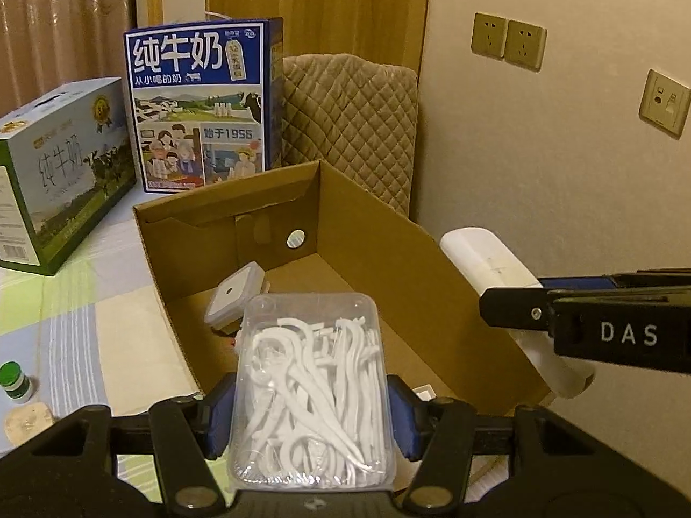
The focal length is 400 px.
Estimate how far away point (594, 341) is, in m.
0.10
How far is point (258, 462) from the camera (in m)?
0.12
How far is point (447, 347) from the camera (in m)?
0.35
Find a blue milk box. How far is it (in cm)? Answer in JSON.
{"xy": [204, 84], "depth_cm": 50.8}
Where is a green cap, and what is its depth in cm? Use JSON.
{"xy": [9, 373], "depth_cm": 30.6}
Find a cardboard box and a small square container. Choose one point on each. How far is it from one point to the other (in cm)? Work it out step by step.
Cardboard box: at (51, 167), depth ~ 42.6 cm
Small square container: at (311, 414), depth ~ 12.6 cm
Offset across the image ~ 39.3 cm
Depth offset = 42.6 - 12.6 = 30.0 cm
Total distance = sqrt(offset across the image**2 + depth offset**2) = sqrt(39.3**2 + 30.0**2) = 49.4 cm
